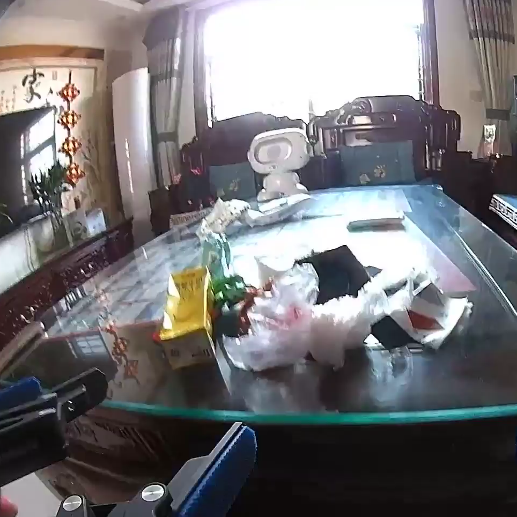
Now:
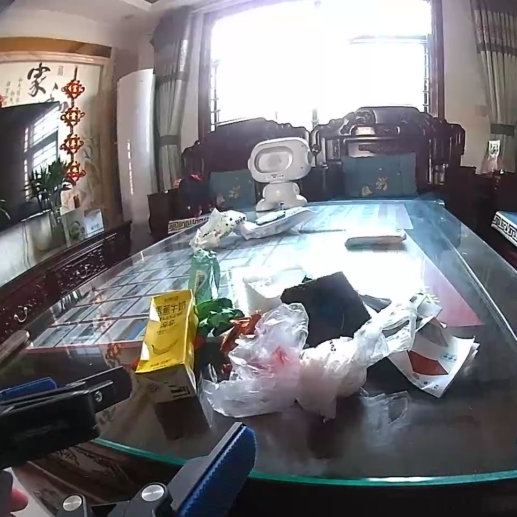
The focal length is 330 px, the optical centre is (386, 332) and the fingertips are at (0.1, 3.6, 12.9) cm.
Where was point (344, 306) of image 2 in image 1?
[349, 274]
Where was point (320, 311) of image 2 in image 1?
[327, 281]
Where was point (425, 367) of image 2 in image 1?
[423, 323]
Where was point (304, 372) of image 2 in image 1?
[316, 324]
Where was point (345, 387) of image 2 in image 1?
[352, 338]
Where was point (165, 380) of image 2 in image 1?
[186, 345]
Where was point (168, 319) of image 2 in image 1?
[187, 292]
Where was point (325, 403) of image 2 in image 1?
[335, 352]
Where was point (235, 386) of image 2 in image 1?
[253, 340]
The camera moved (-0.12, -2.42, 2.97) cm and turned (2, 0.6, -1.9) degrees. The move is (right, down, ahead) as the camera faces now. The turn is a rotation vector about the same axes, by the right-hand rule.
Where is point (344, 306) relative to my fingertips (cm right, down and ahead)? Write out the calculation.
In image 1: (349, 274)
Lens distortion: small
With the camera's turn undone = (349, 274) rotated by (-2, -0.6, 1.9) degrees = (347, 284)
Parallax in y = 284 - 306 = -22 px
Pixels from centre = 284 - 332 = -48 px
Depth = (focal length * move down - pixels from centre * move ahead) / parallax = (330 * (-2.42) - (-48) * 2.97) / (-22) = (-798.6 - (-142.56)) / (-22) = -656.04 / (-22) = 29.8 cm
Right of the camera = (x - centre x) * depth / focal length = (344 - 386) * 29.8 / 330 = -3.8 cm
Down from the camera = (y - centre y) * depth / focal length = (306 - 332) * 29.8 / 330 = -2.3 cm
Offset = (right, down, depth) - fingertips = (-3.8, -2.3, 29.8) - (0.1, 3.6, 12.9) = (-3.9, -5.9, 16.9) cm
If I closed now, would that point be between the fingertips? no
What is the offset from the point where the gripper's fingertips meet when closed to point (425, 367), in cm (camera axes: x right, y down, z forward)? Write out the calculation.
In image 1: (423, 323)
Lens distortion: small
With the camera's turn undone = (423, 323) rotated by (-2, -0.6, 1.9) degrees = (420, 336)
Parallax in y = 336 - 367 = -31 px
Pixels from centre = 336 - 332 = 4 px
Depth = (focal length * move down - pixels from centre * move ahead) / parallax = (330 * (-2.42) - 4 * 2.97) / (-31) = (-798.6 - 11.88) / (-31) = -810.48 / (-31) = 26.1 cm
Right of the camera = (x - centre x) * depth / focal length = (425 - 386) * 26.1 / 330 = 3.1 cm
Down from the camera = (y - centre y) * depth / focal length = (367 - 332) * 26.1 / 330 = 2.8 cm
Offset = (right, down, depth) - fingertips = (3.1, 2.8, 26.1) - (0.1, 3.6, 12.9) = (3.0, -0.8, 13.2) cm
If I closed now, would that point be between the fingertips? no
